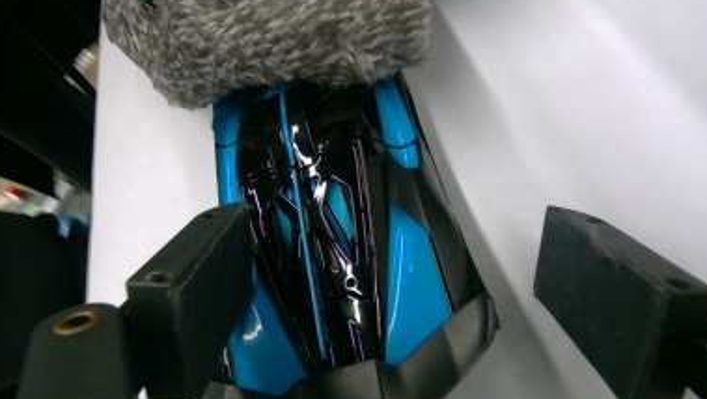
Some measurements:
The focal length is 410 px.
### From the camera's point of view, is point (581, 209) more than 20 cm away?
no

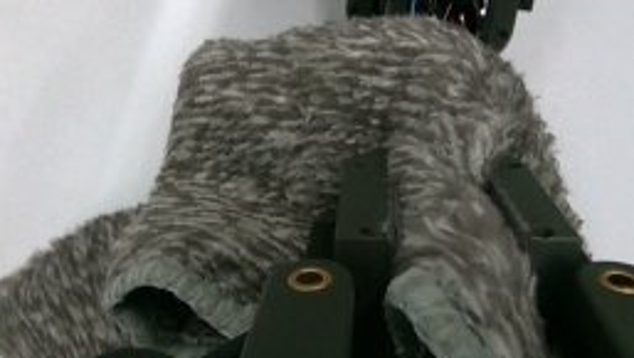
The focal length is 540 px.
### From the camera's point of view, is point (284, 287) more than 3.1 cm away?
yes

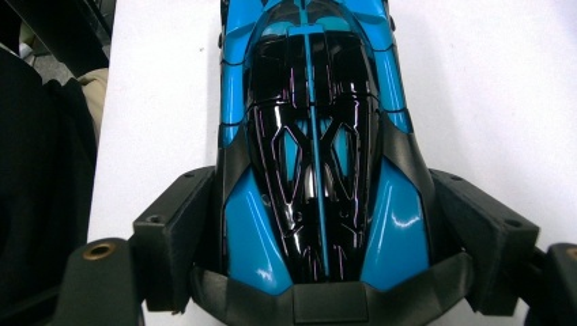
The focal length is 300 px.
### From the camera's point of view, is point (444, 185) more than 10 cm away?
no

